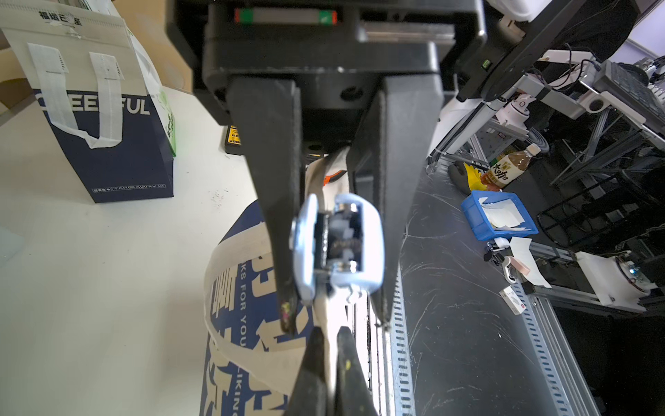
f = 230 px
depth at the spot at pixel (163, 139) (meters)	0.413
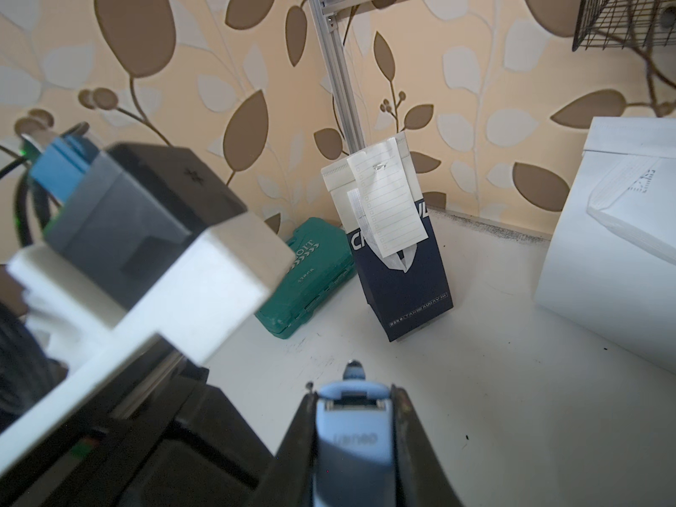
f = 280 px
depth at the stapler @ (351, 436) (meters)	0.071
